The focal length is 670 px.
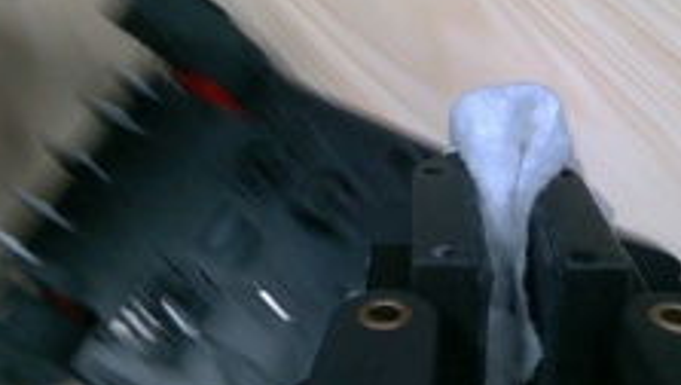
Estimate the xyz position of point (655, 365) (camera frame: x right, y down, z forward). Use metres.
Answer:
(0.029, 0.016, 0.058)

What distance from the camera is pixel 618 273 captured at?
6.9 centimetres

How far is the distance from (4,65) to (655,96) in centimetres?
18.9

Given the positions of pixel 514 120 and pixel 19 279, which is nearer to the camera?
pixel 514 120

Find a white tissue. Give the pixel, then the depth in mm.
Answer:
[511, 145], 88 mm

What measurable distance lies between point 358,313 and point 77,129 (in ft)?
0.48

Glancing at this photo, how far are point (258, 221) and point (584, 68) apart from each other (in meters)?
0.10

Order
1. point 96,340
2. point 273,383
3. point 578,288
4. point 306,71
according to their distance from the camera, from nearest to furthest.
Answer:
point 578,288, point 273,383, point 96,340, point 306,71

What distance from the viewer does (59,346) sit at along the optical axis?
122 millimetres

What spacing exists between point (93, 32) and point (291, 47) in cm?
6.5

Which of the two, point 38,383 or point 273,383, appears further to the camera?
point 38,383

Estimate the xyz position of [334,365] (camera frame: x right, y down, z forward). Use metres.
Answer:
(0.000, 0.016, 0.063)

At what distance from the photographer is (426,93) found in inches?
6.91

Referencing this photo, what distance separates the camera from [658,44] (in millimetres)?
168

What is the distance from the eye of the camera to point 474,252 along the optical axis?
0.07 metres

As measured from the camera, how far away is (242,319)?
0.364ft

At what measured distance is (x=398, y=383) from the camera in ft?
0.20

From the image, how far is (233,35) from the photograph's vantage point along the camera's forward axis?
143mm
